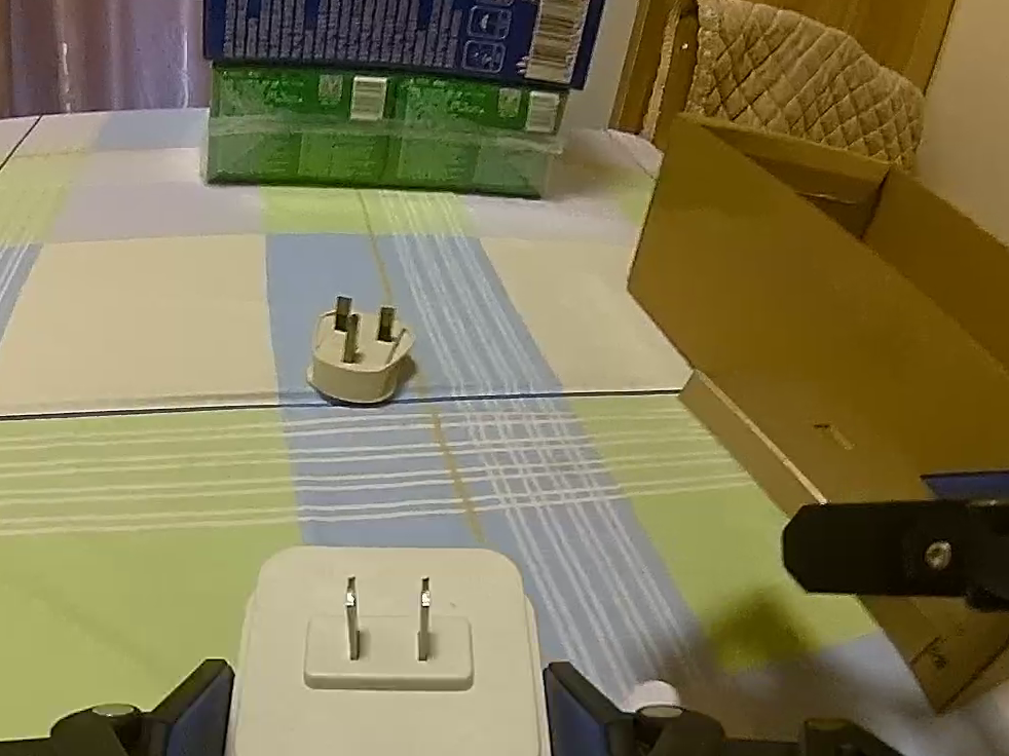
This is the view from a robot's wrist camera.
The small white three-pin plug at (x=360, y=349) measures 4.6 centimeters across.
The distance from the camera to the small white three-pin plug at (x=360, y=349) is 35.9 centimeters.
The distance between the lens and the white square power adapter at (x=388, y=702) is 12.9 centimeters.
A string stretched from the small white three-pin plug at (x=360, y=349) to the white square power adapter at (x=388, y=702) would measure 25.2 centimeters.
